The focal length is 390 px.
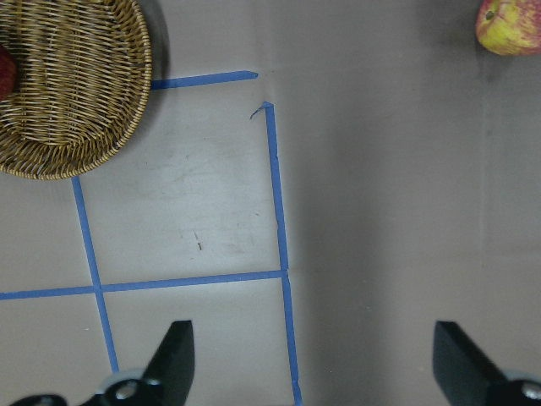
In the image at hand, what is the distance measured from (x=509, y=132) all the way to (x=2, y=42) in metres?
0.568

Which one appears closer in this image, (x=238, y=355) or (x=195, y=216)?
(x=195, y=216)

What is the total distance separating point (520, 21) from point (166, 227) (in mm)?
427

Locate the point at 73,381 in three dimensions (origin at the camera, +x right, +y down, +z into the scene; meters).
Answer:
(-0.269, 0.240, 0.524)

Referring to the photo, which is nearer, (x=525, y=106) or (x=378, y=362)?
(x=525, y=106)

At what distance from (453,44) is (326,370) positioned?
1.375ft

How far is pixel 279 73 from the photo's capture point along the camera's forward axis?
432 millimetres

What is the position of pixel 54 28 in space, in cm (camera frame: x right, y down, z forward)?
(-23.7, -18.7, 41.9)

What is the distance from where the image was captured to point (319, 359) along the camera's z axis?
0.506m

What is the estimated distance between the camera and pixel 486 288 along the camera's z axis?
47.8 cm

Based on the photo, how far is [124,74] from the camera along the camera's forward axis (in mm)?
428

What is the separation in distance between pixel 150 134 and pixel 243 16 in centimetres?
16.7

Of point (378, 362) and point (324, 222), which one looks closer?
point (324, 222)

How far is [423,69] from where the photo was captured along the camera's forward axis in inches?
16.82

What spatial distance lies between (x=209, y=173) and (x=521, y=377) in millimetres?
478

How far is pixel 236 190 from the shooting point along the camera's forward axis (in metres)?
0.461

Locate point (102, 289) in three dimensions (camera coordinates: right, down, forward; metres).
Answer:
(-0.217, 0.111, 0.495)

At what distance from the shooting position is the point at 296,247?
1.555 feet

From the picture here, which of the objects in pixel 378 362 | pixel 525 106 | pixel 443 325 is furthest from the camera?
pixel 378 362

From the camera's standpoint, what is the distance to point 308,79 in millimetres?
432

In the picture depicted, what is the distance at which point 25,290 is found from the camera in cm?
49.7

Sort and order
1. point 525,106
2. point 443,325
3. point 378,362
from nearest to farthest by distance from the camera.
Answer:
point 443,325 < point 525,106 < point 378,362

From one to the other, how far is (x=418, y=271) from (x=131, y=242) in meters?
0.352
